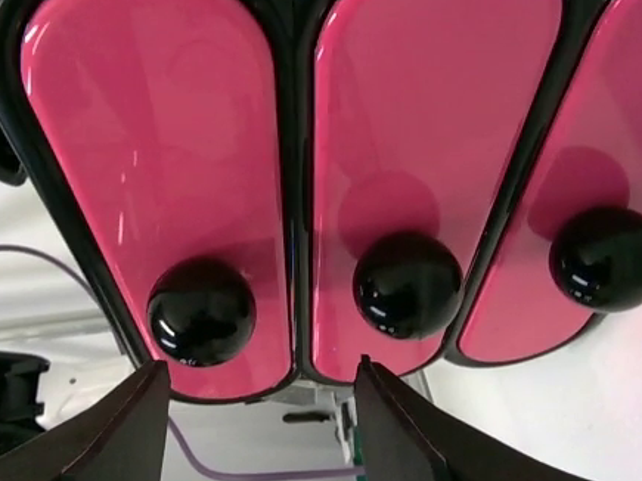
Measured from the camera, the magenta-pink drawer fronts are 13 cm away.
One of the round black knobs measures 3 cm across.
From the lens, the round black knobs are about 15 cm away.
